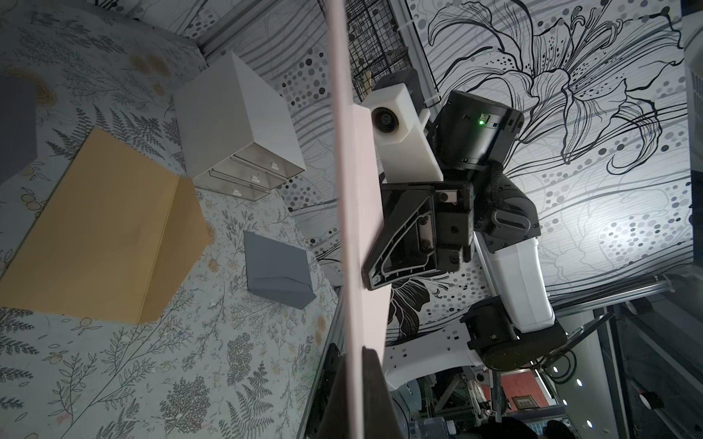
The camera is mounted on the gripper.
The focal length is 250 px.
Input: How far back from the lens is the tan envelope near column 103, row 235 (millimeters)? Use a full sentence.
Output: The camera depth at the tan envelope near column 103, row 235 is 290 mm.
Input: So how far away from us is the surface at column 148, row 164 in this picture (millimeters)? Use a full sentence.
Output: From the viewpoint of this photo, the surface at column 148, row 164 is 368 mm away.
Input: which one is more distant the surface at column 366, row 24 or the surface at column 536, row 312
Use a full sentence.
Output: Between the surface at column 366, row 24 and the surface at column 536, row 312, the one lying at greater depth is the surface at column 366, row 24.
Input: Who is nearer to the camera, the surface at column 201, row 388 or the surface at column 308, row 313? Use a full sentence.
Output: Out of the surface at column 201, row 388 and the surface at column 308, row 313, closest to the camera is the surface at column 201, row 388.
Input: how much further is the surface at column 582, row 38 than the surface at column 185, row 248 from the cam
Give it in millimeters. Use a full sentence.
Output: How much farther the surface at column 582, row 38 is than the surface at column 185, row 248 from the camera: 173 mm.
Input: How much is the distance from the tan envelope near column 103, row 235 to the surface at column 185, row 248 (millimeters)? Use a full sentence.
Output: The tan envelope near column 103, row 235 and the surface at column 185, row 248 are 85 mm apart.
